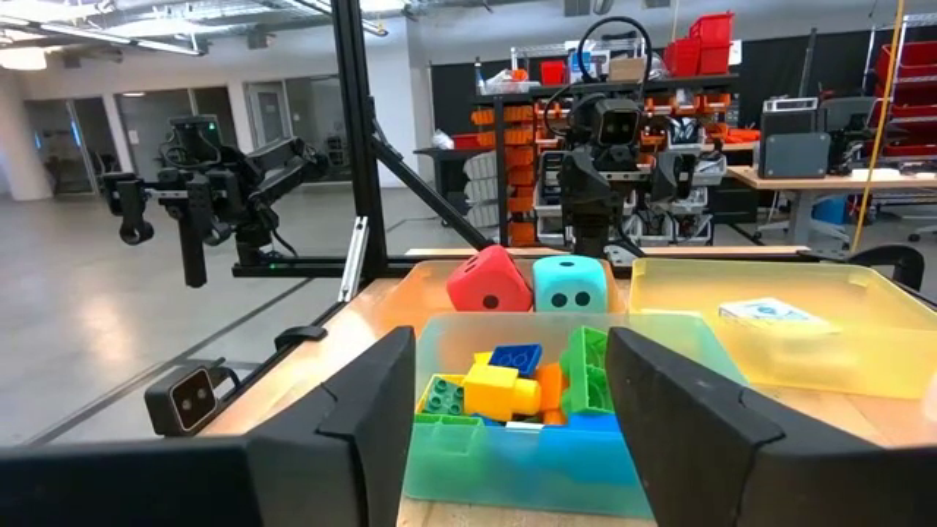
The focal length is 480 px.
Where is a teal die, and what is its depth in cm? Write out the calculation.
Position in the image: (571, 287)
Edge pixels: (535, 283), (606, 283)
Span in pixels = 606 - 535 = 71 px
Real span ≈ 7.7 cm
Distance = focal length · real span / span in pixels = 480 · 7.7 / 71 = 52.1 cm
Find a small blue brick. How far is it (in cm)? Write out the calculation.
Position in the image: (516, 356)
Edge pixels: (494, 348), (538, 362)
Span in pixels = √((538 - 494)² + (362 - 348)²) = 46 px
Real span ≈ 4.0 cm
Distance = focal length · real span / span in pixels = 480 · 4.0 / 46 = 41.7 cm
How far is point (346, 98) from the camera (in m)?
0.74
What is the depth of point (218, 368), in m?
0.46
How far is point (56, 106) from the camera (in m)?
4.98
